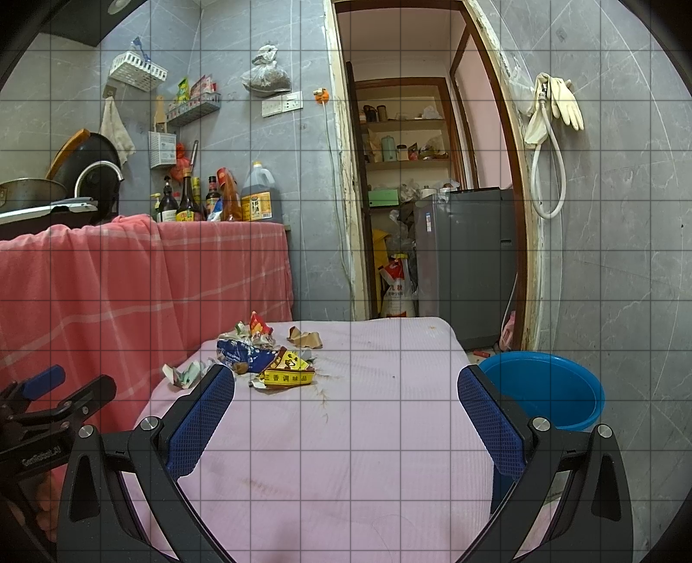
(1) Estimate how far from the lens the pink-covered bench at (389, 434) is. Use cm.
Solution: 21.6
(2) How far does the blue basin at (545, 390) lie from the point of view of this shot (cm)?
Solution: 42.1
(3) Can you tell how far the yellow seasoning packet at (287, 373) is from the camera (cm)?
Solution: 29.4
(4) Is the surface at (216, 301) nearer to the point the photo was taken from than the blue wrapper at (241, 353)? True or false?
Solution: False
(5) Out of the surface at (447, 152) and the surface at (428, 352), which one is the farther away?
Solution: surface at (447, 152)
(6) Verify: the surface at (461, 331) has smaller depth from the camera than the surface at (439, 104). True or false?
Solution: True
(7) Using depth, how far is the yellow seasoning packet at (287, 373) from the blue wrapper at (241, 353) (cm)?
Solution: 11.0
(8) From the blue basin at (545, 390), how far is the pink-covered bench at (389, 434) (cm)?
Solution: 45.2
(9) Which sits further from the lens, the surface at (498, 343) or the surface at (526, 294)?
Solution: surface at (498, 343)
